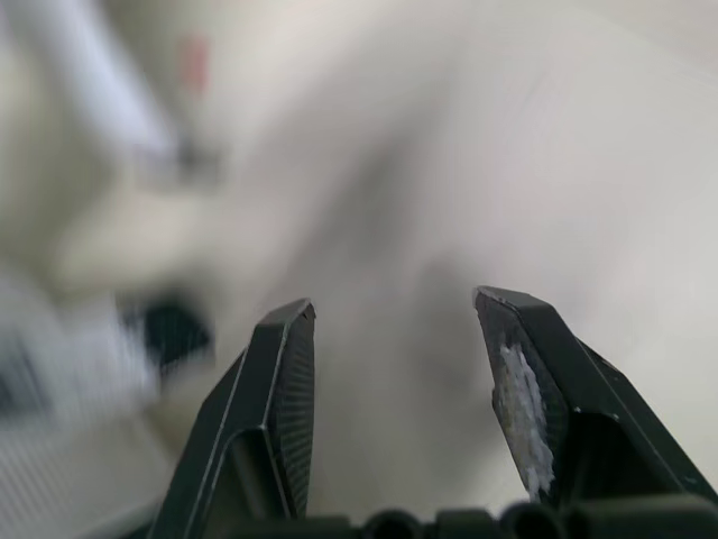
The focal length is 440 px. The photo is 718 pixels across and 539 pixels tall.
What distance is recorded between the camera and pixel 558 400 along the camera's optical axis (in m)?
0.064

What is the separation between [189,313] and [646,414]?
0.362 feet

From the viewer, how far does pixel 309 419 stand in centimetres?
8.4

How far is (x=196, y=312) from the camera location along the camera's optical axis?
5.05 inches

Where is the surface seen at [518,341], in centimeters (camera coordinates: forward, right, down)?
(7.6, 2.7, 1.2)

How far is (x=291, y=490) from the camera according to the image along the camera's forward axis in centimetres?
6.8

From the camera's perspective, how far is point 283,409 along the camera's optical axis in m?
0.068

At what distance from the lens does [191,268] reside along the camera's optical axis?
0.133 m

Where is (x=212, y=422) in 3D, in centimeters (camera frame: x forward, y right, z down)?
(6.4, -2.2, 2.3)

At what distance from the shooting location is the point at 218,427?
0.208 feet

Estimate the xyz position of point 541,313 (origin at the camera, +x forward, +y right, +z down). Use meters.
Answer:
(0.076, 0.032, 0.008)

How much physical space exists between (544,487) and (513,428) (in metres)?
0.012

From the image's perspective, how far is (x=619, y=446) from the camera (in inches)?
2.42

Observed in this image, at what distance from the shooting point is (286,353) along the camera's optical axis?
0.247 feet
